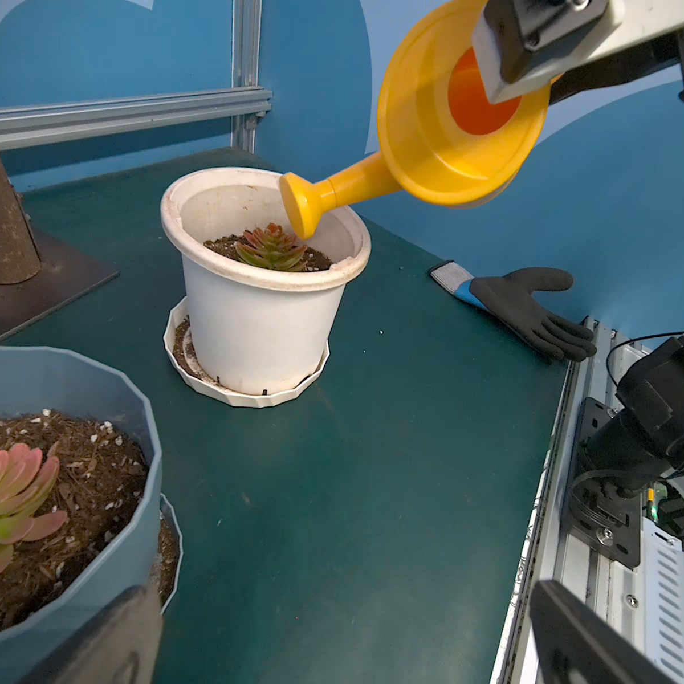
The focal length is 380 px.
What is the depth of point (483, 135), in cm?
21.6
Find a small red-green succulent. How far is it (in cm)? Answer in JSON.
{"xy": [271, 250], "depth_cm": 31.9}
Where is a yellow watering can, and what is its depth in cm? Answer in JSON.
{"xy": [457, 143], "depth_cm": 22.0}
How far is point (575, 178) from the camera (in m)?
0.539
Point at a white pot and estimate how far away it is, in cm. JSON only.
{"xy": [260, 312], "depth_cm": 28.4}
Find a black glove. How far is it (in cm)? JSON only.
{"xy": [553, 336], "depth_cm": 52.3}
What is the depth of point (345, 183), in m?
0.261
